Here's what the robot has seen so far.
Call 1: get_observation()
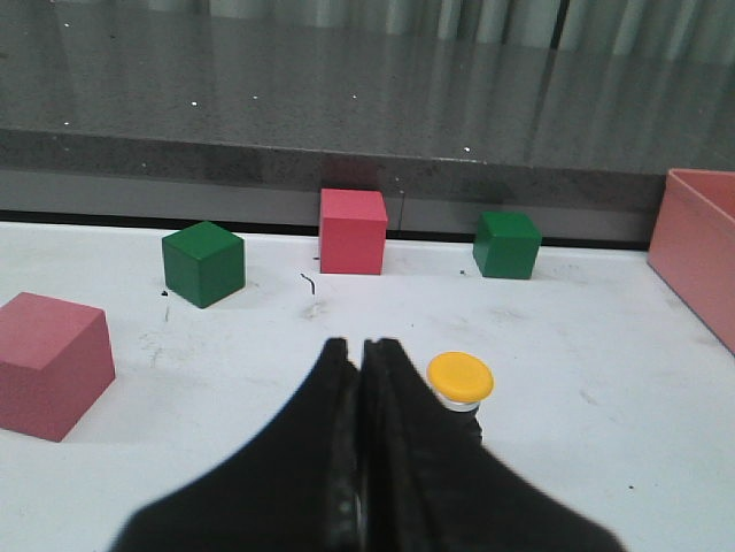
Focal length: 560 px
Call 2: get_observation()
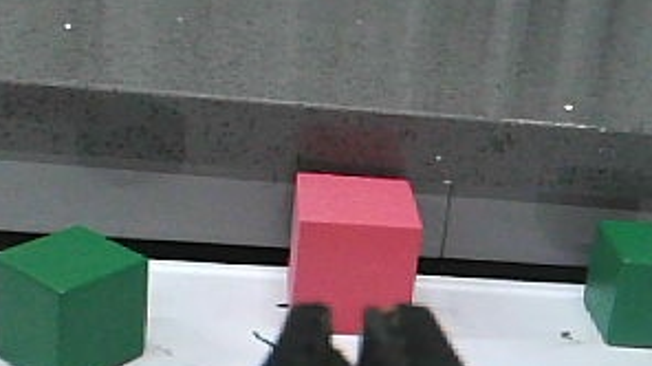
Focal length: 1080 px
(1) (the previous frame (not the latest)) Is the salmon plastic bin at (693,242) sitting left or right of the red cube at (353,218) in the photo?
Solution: right
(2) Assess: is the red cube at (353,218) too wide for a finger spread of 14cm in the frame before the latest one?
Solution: nope
